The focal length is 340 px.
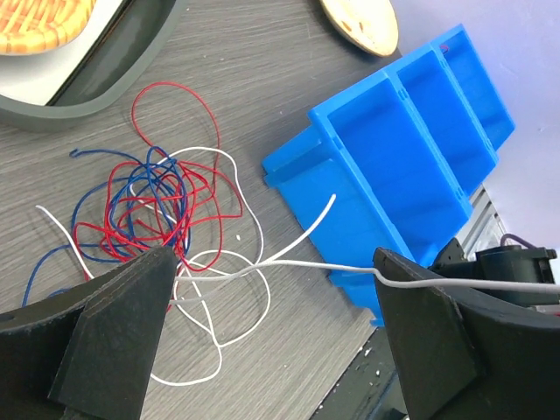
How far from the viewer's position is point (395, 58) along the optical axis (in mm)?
631

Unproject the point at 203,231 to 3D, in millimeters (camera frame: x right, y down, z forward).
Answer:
(-72, 18, 322)

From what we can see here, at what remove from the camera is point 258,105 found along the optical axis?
15.87 inches

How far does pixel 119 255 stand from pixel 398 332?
226mm

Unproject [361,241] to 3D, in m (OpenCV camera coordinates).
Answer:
(0.080, 0.029, 0.340)

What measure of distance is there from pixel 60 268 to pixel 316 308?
0.807ft

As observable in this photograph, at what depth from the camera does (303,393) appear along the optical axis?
13.38 inches

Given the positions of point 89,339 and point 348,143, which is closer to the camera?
point 89,339

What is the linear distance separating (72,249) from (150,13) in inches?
9.38

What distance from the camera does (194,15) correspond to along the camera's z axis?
38.0 cm

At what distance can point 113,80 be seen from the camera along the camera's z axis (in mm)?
293

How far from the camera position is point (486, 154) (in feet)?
1.620

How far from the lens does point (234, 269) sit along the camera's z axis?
331 mm

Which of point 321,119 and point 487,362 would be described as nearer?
point 487,362

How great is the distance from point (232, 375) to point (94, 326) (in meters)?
0.248

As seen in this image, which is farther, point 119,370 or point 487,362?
point 119,370

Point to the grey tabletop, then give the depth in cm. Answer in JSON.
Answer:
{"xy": [289, 105], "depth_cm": 43.3}

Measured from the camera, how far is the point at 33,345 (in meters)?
0.063
